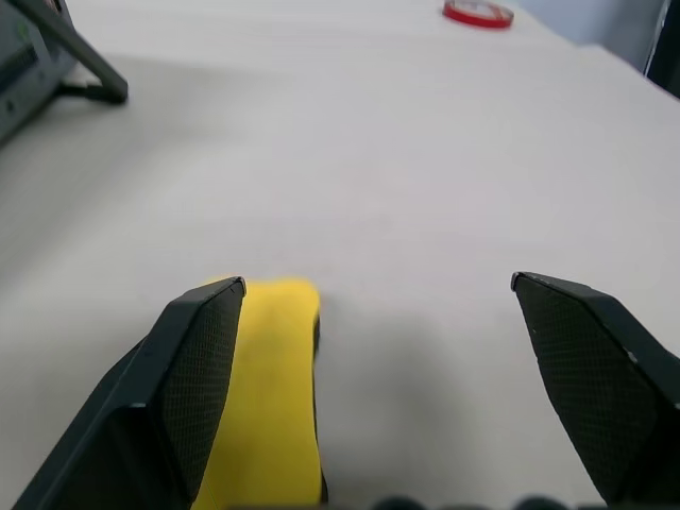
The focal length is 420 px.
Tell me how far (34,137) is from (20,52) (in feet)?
0.119

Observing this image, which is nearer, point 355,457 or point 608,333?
point 608,333

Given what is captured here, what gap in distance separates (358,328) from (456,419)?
40 mm

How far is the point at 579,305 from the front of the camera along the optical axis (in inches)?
2.98

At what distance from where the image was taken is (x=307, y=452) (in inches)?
3.97

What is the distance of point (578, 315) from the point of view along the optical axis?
0.076 meters

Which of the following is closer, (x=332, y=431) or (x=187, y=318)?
(x=187, y=318)

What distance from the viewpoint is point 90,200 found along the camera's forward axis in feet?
0.553

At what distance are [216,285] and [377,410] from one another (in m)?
0.060

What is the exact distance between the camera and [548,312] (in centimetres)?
8.7

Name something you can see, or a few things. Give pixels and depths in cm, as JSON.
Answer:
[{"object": "yellow eraser", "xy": [265, 392], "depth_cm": 11.0}]

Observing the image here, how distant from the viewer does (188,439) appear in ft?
0.221

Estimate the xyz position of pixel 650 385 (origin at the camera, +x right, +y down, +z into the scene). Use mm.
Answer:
(46, 19, 60)

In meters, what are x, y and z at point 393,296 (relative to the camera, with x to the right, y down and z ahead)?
(0.021, 0.015, 0.149)

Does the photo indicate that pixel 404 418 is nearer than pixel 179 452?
No

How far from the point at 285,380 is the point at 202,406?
1.63 inches

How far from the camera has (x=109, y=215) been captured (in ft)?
0.538

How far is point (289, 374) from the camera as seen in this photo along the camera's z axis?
0.374ft
